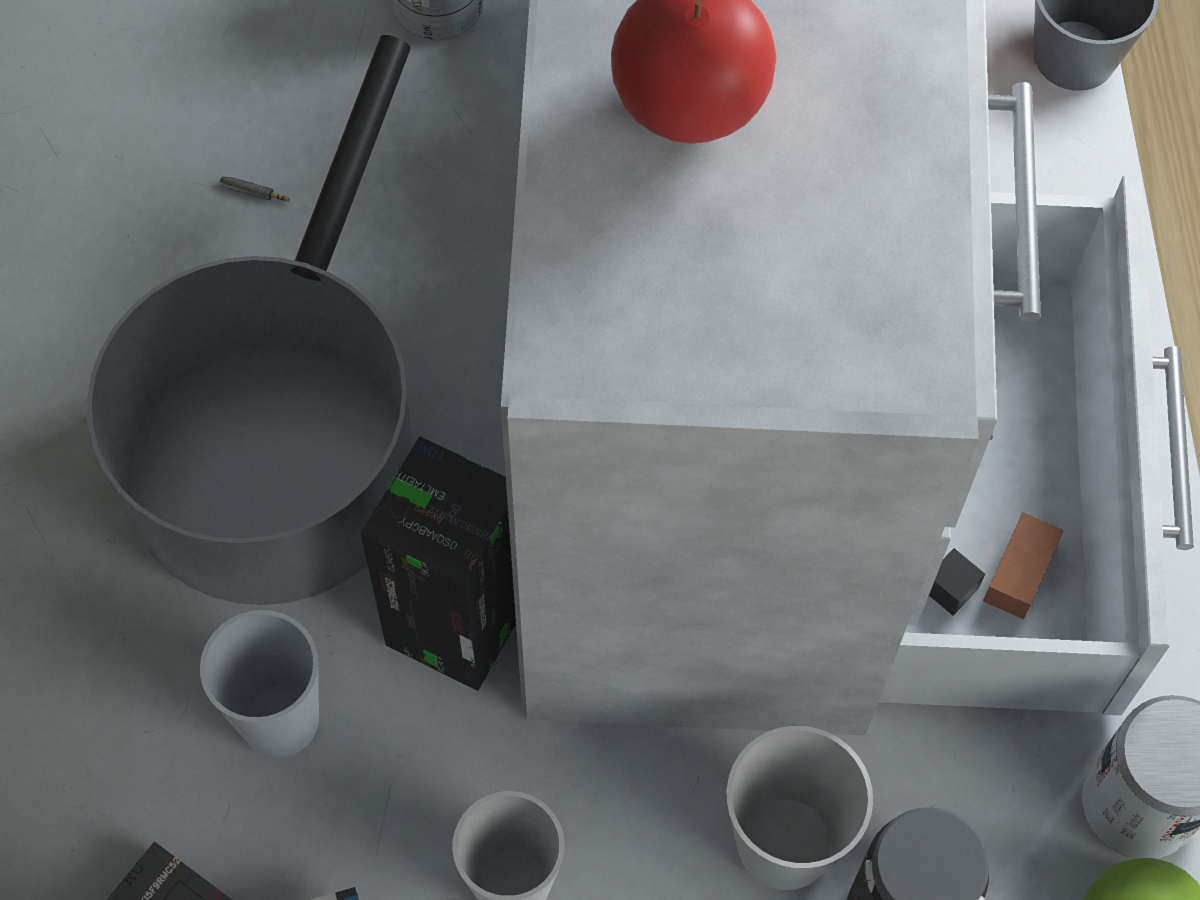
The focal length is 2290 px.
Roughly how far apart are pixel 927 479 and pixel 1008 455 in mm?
451

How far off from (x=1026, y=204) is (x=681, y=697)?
15.63 inches

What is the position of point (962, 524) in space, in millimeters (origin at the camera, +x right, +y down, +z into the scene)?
(240, 49, 1512)

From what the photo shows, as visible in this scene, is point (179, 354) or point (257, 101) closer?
point (179, 354)

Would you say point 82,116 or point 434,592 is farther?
point 82,116

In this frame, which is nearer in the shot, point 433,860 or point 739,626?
point 739,626

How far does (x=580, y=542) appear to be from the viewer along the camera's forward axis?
3.907 feet

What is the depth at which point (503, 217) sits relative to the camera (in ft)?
5.324

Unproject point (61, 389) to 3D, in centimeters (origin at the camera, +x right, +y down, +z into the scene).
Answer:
(-36.8, -4.1, 156.3)

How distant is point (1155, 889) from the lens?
1.354m

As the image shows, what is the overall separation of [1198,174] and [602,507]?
4.757ft

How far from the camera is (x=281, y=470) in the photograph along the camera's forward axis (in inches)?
60.45

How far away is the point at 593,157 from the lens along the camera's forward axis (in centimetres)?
111.5

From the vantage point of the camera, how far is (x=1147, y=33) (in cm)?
248.7

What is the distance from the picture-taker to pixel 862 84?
1.134m

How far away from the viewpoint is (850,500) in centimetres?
112.5

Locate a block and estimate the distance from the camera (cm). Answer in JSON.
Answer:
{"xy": [1023, 565], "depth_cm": 147.2}

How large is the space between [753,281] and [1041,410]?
0.515m
